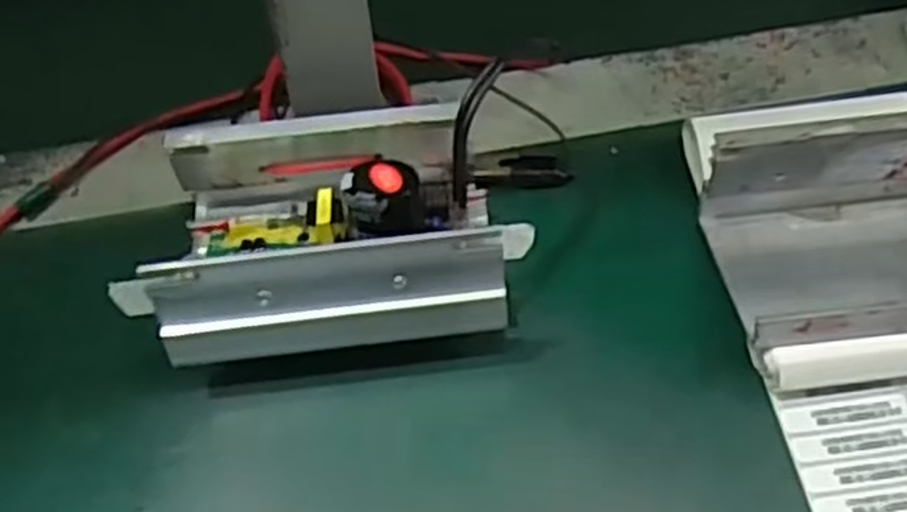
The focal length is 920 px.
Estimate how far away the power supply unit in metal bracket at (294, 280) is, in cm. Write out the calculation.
Edge pixels: (106, 286), (534, 236)
Actual span: about 17.8 cm
Apparent span = sqrt((534 - 106)^2 + (286 - 236)^2) = 431 px
Distance = focal length * actual span / apparent span = 920 * 17.8 / 431 = 38.0 cm
